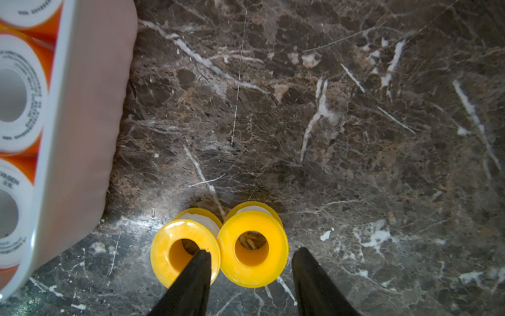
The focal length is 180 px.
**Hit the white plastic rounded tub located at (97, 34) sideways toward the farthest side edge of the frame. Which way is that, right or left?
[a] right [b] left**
[a] right

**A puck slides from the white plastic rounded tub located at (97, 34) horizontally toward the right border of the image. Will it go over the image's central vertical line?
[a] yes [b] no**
[a] yes

